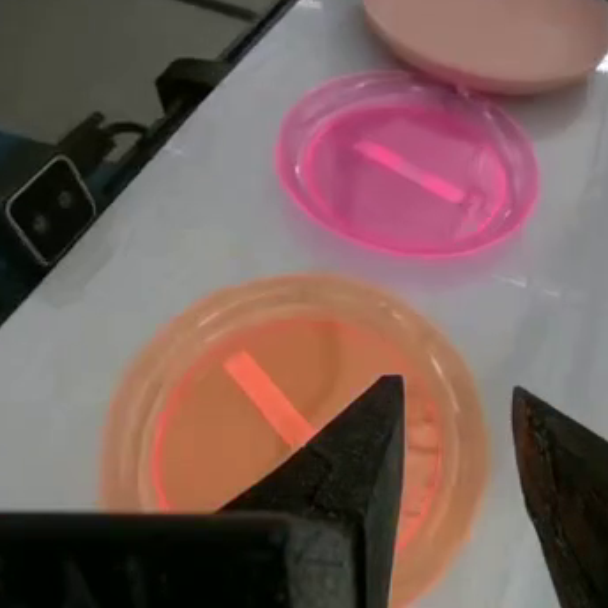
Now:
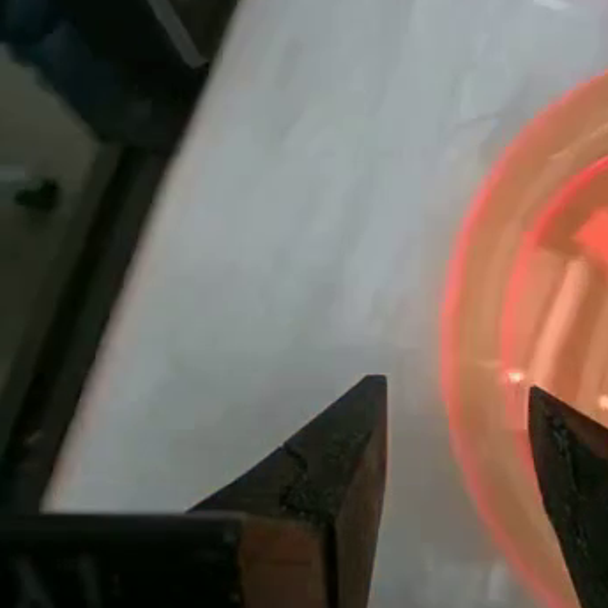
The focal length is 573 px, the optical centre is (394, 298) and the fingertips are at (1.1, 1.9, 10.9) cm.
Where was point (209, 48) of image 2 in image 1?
[52, 258]
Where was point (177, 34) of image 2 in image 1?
[29, 248]
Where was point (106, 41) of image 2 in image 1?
out of view
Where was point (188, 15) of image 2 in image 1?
[39, 240]
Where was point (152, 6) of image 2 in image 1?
[15, 233]
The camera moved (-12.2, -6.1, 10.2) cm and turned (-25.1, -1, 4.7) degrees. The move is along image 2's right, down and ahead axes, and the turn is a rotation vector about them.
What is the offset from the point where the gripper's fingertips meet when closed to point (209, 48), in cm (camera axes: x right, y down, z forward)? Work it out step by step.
Same point in image 1: (52, 258)
Lens distortion: small
Without the rotation = (52, 258) rotated by (25.1, 1, -4.7) degrees = (10, 15)
Shift in x = 10 - 209 = -199 px
Pixels from centre = 10 - 394 = -384 px
Depth = (focal length × move right - pixels from centre × move ahead) / shift = (573 × (-12.2) - (-384) × 10.2) / (-199) = (-6990.6 - (-3916.8)) / (-199) = -3073.8 / (-199) = 15.4 cm
Right of the camera = (x - centre x) × depth / focal length = (209 - 394) × 15.4 / 573 = -5.0 cm
Down from the camera = (y - centre y) × depth / focal length = (48 - 298) × 15.4 / 573 = -6.7 cm
Offset = (right, down, depth) - fingertips = (-5.0, -6.7, 15.4) - (1.1, 1.9, 10.9) = (-6.1, -8.6, 4.5) cm
Between the fingers? no
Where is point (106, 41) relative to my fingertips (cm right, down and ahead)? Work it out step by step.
Same point in image 1: out of view, so can't triangulate
Depth ≈ 12.9 cm
Right of the camera ≈ -6.6 cm
Down from the camera ≈ -5.9 cm
Offset = (right, down, depth) - fingertips = (-6.6, -5.9, 12.9) - (1.1, 1.9, 10.9) = (-7.7, -7.8, 2.0) cm
Between the fingers? no
